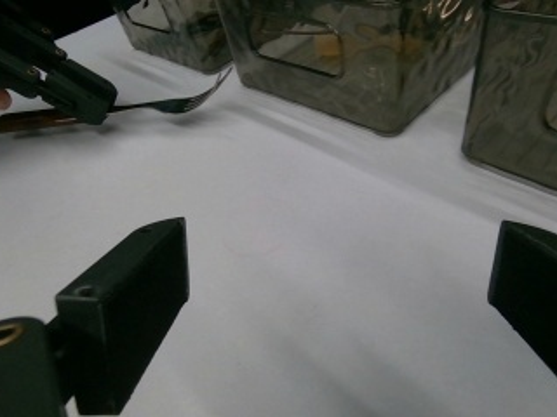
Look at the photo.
What's the distance to point x=284, y=398 from the camera position? (in centimeters) Answer in JSON. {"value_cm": 13.6}
camera distance: point x=185, y=66 less than point x=375, y=369? Answer in JSON. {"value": false}
Point x=301, y=52 is it farther from camera than point x=166, y=315? Answer in JSON. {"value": true}
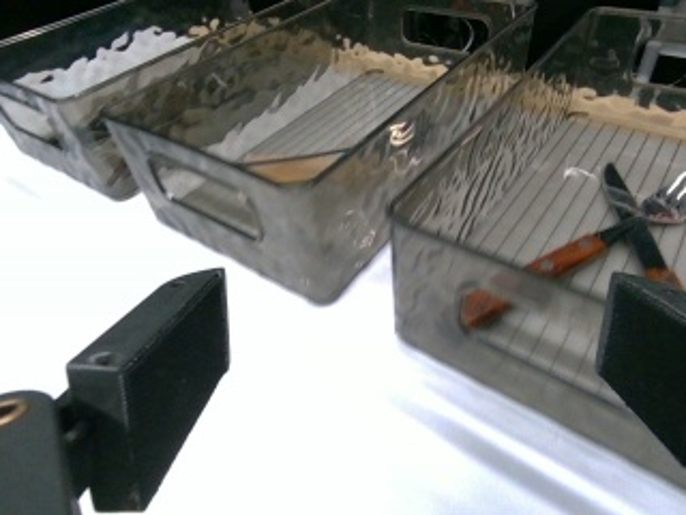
What's the distance to point x=260, y=207 from the camera position? (in centimeters) Answer in JSON. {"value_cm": 21.4}
camera distance: point x=144, y=217 less than point x=378, y=357? Answer in JSON. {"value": false}
Point x=631, y=232 is it farther from camera than point x=196, y=486? Answer in JSON. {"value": true}
